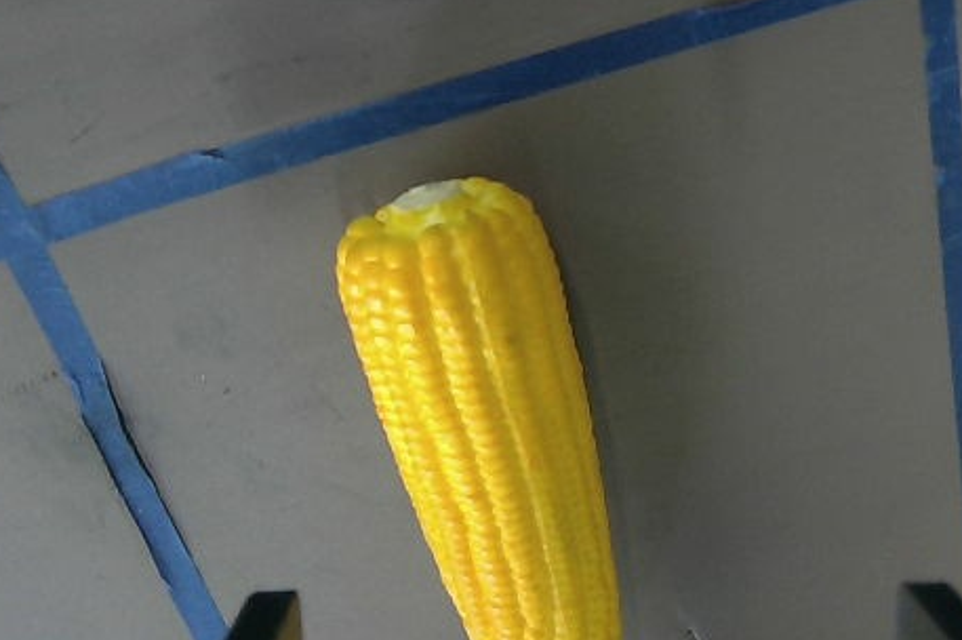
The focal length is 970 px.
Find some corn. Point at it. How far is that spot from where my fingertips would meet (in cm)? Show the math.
Where the fingertips would meet: pixel (590, 609), depth ≈ 16.0 cm
Corn: pixel (451, 283), depth ≈ 21.1 cm
Ahead = object depth − fingertip depth = 21.1 − 16.0 = 5.1 cm
Right of the fingertips ≈ -2.6 cm
Down from the fingertips ≈ -5.2 cm
Total distance = √(ahead² + right² + down²) = √(5.1² + (-2.6)² + (-5.2)²) = 7.7 cm
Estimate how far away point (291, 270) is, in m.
0.250
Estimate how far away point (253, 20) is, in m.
0.227
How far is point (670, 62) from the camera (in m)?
0.248
